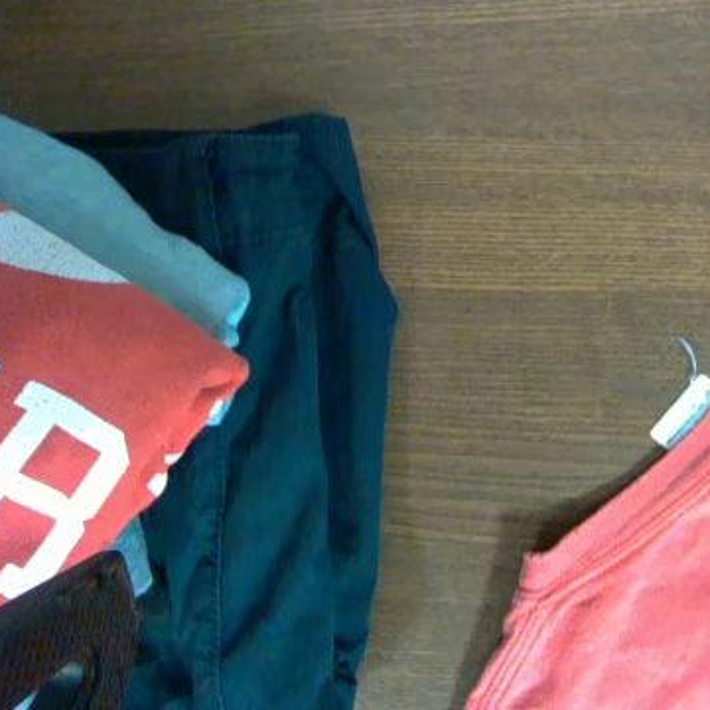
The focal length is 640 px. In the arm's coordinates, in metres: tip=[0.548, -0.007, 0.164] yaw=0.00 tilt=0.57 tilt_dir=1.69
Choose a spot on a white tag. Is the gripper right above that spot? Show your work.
White tag: pixel (687, 413)
Going straight down, the gripper lands at: (479, 485)
Gap right in the image ≈ 0.085 m
Gap up in the image ≈ 0.030 m
Image right, in the arm's axes = (cos(yaw), sin(yaw)) = (cos(0.00), sin(0.00)) = (1.000, 0.000)
Image up, in the arm's axes = (-sin(yaw), cos(yaw)) = (0.000, 1.000)
Move = gap right · image right + gap up · image up = 0.085 · (1.000, 0.000) + 0.030 · (0.000, 1.000) = (0.085, 0.030) m
New position = tip + move = (0.548, -0.007) + (0.085, 0.030) = (0.633, 0.023) m
Distance to move = √(0.085² + 0.030²) = 0.090 m
Lined up (within 0.02 m)? 0.090 ≥ 0.02, so no
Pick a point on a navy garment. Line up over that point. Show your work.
Navy garment: pixel (261, 521)
Going straight down, the gripper lands at: (479, 485)
Gap right in the image ≈ -0.078 m
Gap up in the image ≈ -0.011 m
Image right, in the arm's axes = (cos(yaw), sin(yaw)) = (cos(0.00), sin(0.00)) = (1.000, 0.000)
Image up, in the arm's axes = (-sin(yaw), cos(yaw)) = (0.000, 1.000)
Move = gap right · image right + gap up · image up = -0.078 · (1.000, 0.000) + (-0.011) · (0.000, 1.000) = (-0.078, -0.011) m
New position = tip + move = (0.548, -0.007) + (-0.078, -0.011) = (0.470, -0.018) m
Distance to move = √((-0.078)² + (-0.011)²) = 0.079 m
Lined up to begin with (within 0.02 m)? 0.079 ≥ 0.02, so no
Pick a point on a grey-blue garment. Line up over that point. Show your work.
Grey-blue garment: pixel (34, 174)
Going straight down, the gripper lands at: (479, 485)
Gap right in the image ≈ -0.144 m
Gap up in the image ≈ 0.104 m
Image right, in the arm's axes = (cos(yaw), sin(yaw)) = (cos(0.00), sin(0.00)) = (1.000, 0.000)
Image up, in the arm's axes = (-sin(yaw), cos(yaw)) = (0.000, 1.000)
Move = gap right · image right + gap up · image up = -0.144 · (1.000, 0.000) + 0.104 · (0.000, 1.000) = (-0.144, 0.104) m
New position = tip + move = (0.548, -0.007) + (-0.144, 0.104) = (0.404, 0.097) m
Distance to move = √((-0.144)² + 0.104²) = 0.178 m
Lined up to begin with (within 0.02 m)? 0.178 ≥ 0.02, so no
